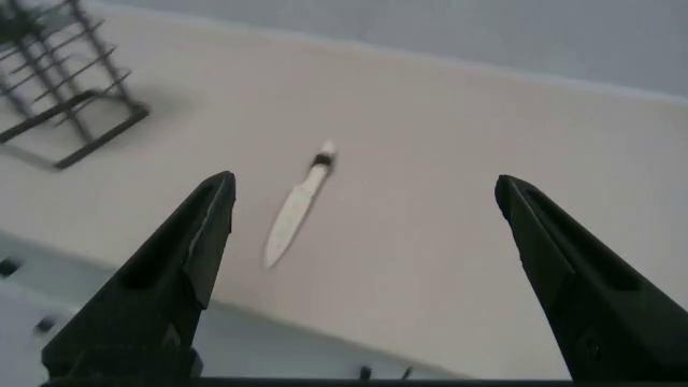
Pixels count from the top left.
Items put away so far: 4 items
Input: what is distance of point column 471, row 326 to the camera
Measure in centimetres.
Output: 32.9 cm
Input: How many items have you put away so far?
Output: 4 items
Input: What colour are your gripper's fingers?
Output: Your gripper's fingers are black.
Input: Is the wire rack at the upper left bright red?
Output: No, the wire rack is dark.
Input: Given 23 cm, is the knife @ column 299, row 204 nearer the camera than that?
Output: no
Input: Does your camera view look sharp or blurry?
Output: The view looks somewhat soft and blurry, especially toward the edges.
